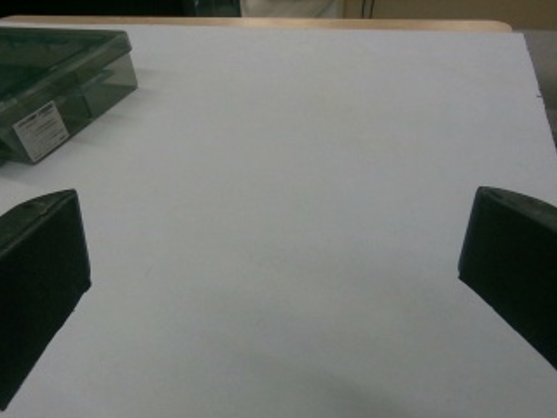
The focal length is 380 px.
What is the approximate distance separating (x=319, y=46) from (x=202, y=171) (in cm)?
20.9

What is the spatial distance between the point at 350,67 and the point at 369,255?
207 mm

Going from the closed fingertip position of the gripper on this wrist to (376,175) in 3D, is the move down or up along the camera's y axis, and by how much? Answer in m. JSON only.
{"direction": "up", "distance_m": 0.025}

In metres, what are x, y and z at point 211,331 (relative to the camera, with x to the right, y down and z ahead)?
(-0.027, 0.049, 0.148)

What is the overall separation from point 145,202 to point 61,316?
141 millimetres

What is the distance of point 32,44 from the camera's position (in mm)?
305

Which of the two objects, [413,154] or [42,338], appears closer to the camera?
[42,338]

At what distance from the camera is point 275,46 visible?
374 millimetres

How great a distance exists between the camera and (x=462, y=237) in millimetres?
175

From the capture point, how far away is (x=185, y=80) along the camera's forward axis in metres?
0.333

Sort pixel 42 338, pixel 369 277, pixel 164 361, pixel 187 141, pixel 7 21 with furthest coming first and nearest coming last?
pixel 7 21, pixel 187 141, pixel 369 277, pixel 164 361, pixel 42 338

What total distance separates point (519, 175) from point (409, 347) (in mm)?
122

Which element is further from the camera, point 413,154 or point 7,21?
point 7,21

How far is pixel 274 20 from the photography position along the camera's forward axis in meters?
0.502

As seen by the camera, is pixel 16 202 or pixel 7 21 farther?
pixel 7 21

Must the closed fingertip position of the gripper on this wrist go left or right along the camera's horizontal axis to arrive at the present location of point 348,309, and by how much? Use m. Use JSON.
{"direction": "right", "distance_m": 0.028}

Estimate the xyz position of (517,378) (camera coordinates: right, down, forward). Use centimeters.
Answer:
(7.8, 5.6, 13.0)

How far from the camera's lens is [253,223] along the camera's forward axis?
7.54 inches

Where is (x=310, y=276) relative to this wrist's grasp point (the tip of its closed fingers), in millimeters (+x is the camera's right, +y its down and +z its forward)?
(14, 22, 52)

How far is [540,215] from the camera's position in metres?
0.074

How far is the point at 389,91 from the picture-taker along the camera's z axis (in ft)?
0.933

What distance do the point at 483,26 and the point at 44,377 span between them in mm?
490

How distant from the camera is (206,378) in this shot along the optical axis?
0.441ft

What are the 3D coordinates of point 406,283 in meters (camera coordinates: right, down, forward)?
(0.052, 0.030, 0.160)

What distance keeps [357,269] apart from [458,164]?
0.095 metres

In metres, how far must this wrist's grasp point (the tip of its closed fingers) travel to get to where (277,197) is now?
0.094

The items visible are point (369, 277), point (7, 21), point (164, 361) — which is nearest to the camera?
point (164, 361)
